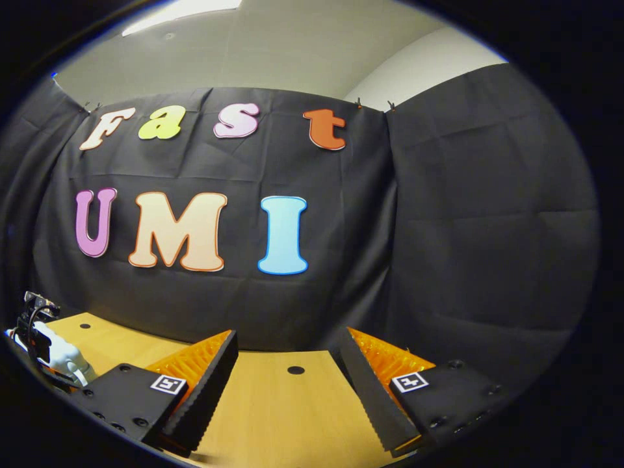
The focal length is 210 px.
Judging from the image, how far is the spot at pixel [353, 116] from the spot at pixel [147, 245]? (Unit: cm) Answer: 32.0 cm
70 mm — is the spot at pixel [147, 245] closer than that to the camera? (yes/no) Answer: no
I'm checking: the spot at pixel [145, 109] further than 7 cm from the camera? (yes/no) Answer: yes
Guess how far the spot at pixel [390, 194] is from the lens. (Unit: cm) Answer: 25.1 cm
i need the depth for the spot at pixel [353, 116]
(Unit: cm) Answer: 25.3 cm
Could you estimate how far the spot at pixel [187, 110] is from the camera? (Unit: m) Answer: 0.188 m
